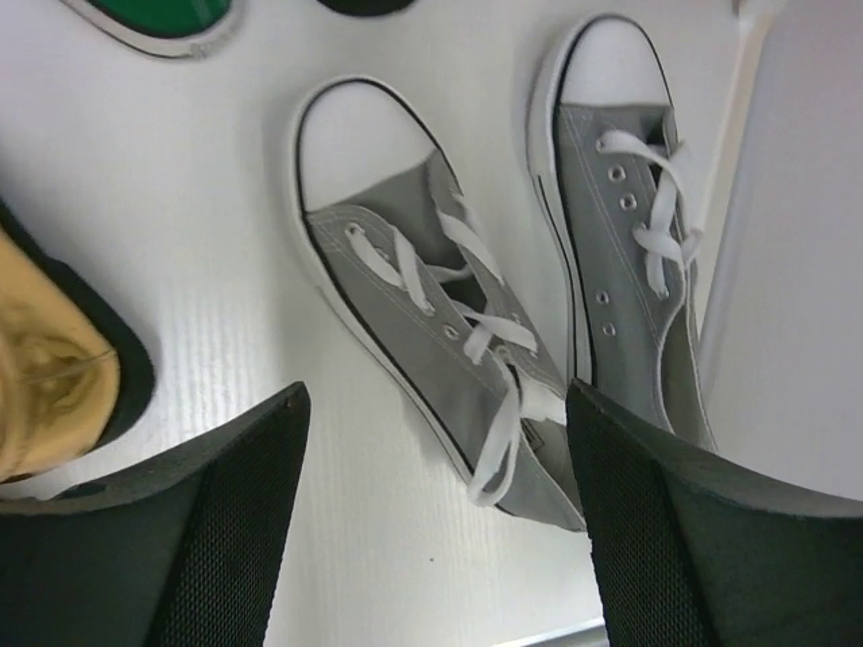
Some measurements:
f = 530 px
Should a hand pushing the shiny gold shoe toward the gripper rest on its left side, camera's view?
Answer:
yes
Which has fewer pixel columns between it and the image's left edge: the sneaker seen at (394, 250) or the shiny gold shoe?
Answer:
the shiny gold shoe
